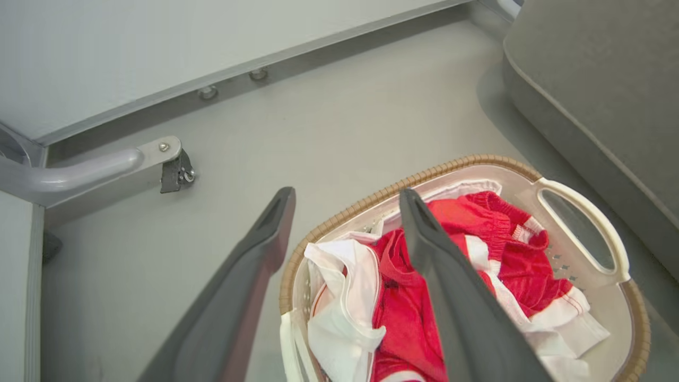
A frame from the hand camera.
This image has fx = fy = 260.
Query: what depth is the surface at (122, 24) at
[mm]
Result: Approximately 336mm.
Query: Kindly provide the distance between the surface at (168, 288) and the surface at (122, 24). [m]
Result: Around 0.380m.
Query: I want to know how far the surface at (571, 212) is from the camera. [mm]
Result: That's 252mm.
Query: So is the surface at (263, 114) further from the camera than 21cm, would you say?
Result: yep
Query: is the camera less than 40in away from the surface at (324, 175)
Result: yep
